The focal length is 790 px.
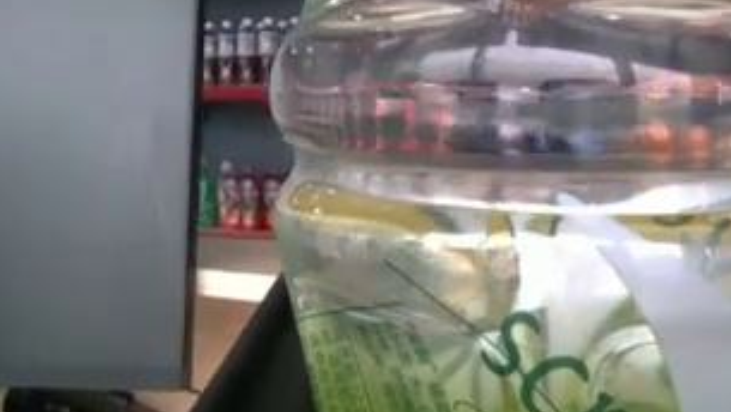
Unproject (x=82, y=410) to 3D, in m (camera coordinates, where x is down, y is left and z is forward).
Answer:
(0.184, 0.246, 0.727)

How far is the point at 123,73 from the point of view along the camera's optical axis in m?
0.578

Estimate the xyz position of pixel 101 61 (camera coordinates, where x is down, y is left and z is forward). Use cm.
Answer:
(-9.8, 17.7, 58.3)

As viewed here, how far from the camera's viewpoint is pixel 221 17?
2.156m

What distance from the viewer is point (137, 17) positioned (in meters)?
0.581

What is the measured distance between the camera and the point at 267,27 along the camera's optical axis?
6.530 ft

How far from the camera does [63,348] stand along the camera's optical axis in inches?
22.03

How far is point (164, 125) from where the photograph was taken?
56.4 centimetres

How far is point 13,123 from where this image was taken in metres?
0.593

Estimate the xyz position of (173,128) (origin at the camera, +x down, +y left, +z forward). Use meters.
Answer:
(-0.051, 0.126, 0.562)

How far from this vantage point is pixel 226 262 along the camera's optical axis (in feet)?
1.916

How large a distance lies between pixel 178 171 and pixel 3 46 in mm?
160

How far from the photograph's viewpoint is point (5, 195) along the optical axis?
58.6cm
